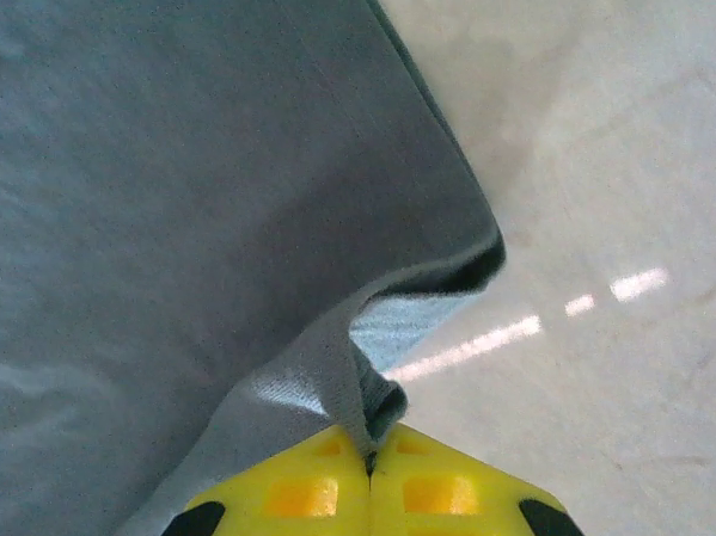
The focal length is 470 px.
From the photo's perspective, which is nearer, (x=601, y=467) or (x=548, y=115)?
(x=548, y=115)

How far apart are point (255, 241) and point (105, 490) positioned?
0.531ft

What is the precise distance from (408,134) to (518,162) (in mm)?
35

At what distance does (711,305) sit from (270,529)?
0.16 metres

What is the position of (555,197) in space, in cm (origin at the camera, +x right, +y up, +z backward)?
(6.2, 2.2, -14.6)

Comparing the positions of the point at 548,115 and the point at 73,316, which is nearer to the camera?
the point at 548,115

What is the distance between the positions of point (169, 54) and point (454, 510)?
0.15m

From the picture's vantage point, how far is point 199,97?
0.15 m

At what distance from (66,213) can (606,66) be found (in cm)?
19.3

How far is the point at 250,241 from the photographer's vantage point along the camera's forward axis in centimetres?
17.0

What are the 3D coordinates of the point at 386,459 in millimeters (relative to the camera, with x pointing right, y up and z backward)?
(5, -30, -74)

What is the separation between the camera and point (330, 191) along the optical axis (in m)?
0.16

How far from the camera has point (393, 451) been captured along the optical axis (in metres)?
0.08

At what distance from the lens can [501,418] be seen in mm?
179

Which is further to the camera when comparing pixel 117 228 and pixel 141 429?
pixel 141 429

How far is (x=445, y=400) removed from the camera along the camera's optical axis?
18.1cm

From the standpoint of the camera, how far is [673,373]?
0.16 meters

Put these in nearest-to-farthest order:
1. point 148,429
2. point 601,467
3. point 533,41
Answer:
point 533,41, point 601,467, point 148,429

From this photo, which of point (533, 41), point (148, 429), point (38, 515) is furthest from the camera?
point (38, 515)

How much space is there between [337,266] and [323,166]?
0.04 m

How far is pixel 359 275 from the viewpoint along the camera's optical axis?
0.17 meters

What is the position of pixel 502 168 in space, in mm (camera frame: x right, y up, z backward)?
(45, 31, -146)

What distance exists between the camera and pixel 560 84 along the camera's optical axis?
0.14 m
